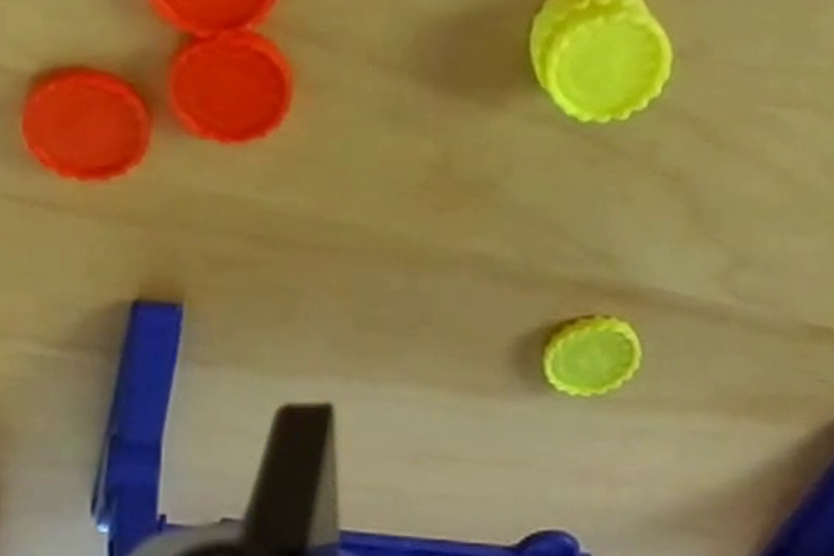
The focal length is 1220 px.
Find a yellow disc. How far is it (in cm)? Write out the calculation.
Pixel: (591, 350)
Endpoints: (545, 356), (640, 356)
Apparent size = 640 − 545 = 95 px
Physical size ≈ 3.2 cm
Distance = focal length × physical size / apparent size = 1220 × 3.2 / 95 = 41.1 cm
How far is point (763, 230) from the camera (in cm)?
37.7
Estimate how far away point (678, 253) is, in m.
0.380
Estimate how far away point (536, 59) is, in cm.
31.1
